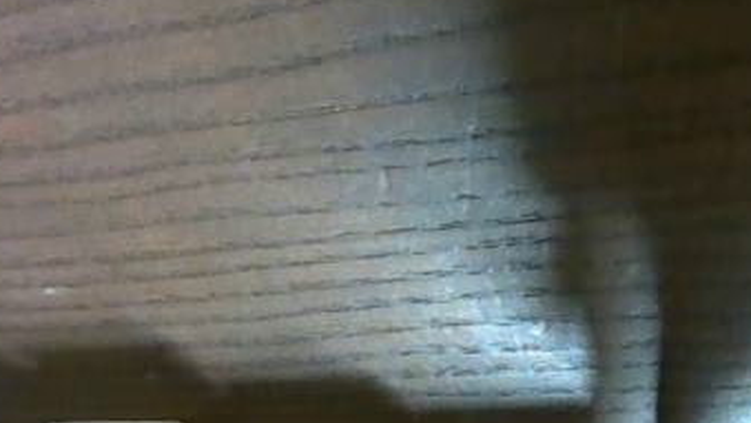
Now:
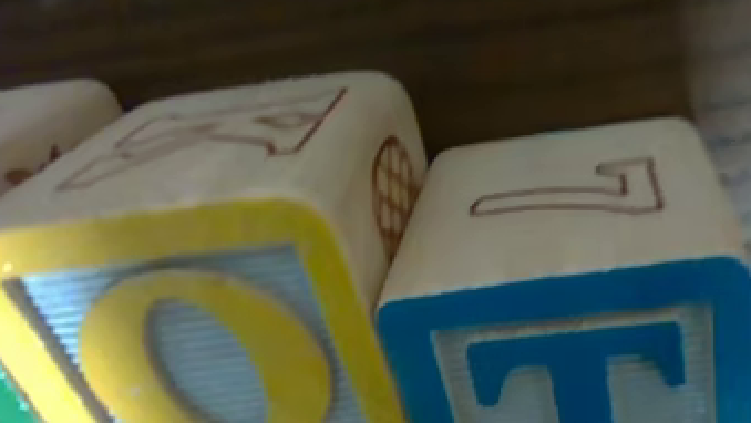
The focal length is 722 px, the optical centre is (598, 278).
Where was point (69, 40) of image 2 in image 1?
[164, 398]
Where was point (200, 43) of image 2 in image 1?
[245, 406]
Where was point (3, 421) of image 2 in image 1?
out of view
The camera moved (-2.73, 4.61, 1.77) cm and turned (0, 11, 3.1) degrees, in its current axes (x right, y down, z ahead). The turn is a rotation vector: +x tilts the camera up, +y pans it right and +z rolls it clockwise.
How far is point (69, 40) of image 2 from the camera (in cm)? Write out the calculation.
In image 1: (164, 398)
Lens distortion: small
With the camera's turn undone = (164, 398) rotated by (0, -11, -3.1) degrees = (-43, 447)
Shift in y = 447 - 40 = 407 px
Pixels from centre = 447 - 278 = 169 px
Depth = (focal length × move down - pixels from centre × move ahead) / shift = (722 × 4.61 - 169 × 1.77) / 407 = (3328.42 - 299.13) / 407 = 3029.29 / 407 = 7.4 cm
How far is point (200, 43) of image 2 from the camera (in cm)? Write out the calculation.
In image 1: (245, 406)
Lens distortion: small
With the camera's turn undone = (245, 406) rotated by (0, -11, -3.1) degrees = (62, 447)
Shift in y = 447 - 43 = 404 px
Pixels from centre = 447 - 278 = 169 px
Depth = (focal length × move down - pixels from centre × move ahead) / shift = (722 × 4.61 - 169 × 1.77) / 404 = (3328.42 - 299.13) / 404 = 3029.29 / 404 = 7.5 cm
